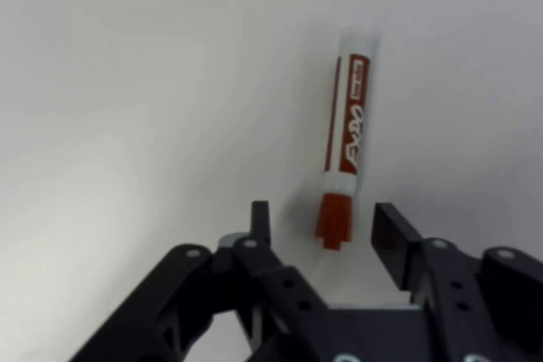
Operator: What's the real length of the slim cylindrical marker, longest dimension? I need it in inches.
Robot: The true length of the slim cylindrical marker, not its pixel size, is 4.9 in.
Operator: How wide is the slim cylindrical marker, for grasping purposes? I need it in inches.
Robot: Width-wise, the slim cylindrical marker comes in at 0.7 in.
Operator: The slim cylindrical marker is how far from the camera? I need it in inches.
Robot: The photo places the slim cylindrical marker at a depth of 8.0 in.
